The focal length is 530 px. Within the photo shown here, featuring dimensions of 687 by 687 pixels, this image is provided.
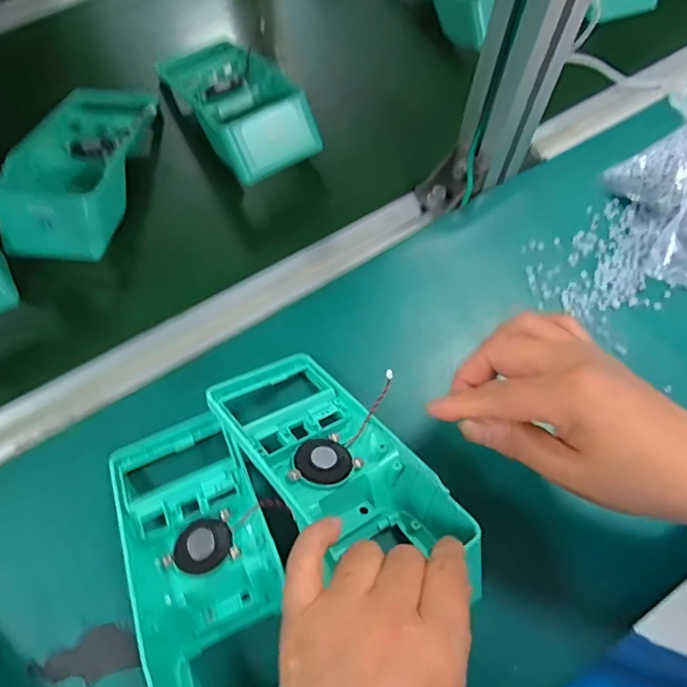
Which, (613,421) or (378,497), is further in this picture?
(378,497)

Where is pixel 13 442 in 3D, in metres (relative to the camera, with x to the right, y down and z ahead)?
(-0.226, 0.068, 0.364)

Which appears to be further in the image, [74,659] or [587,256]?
[587,256]

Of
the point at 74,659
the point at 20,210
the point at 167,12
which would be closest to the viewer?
the point at 74,659

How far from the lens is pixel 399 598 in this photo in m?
0.221

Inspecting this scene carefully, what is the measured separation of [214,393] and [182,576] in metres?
0.107

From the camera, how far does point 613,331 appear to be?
0.399 m

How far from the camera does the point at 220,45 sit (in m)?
0.517

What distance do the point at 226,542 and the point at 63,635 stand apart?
109 mm

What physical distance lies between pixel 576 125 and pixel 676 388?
0.273 meters

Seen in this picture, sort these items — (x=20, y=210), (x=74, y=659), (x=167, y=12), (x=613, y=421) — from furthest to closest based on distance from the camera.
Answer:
(x=167, y=12) → (x=20, y=210) → (x=74, y=659) → (x=613, y=421)

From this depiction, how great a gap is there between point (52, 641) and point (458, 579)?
0.242 meters

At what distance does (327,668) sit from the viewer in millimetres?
209

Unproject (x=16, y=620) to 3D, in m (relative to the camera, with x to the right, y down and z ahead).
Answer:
(-0.194, 0.164, 0.314)

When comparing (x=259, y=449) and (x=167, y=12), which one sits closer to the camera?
(x=259, y=449)

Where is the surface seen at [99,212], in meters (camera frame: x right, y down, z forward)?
(-0.183, -0.098, 0.396)

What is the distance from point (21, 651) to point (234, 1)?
689mm

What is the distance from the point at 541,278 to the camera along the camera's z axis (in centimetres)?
41.7

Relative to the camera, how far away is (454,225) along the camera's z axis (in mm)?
438

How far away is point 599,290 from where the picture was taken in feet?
1.350

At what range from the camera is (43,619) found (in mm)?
314

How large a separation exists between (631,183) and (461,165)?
0.145m

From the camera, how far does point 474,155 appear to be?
0.417 meters
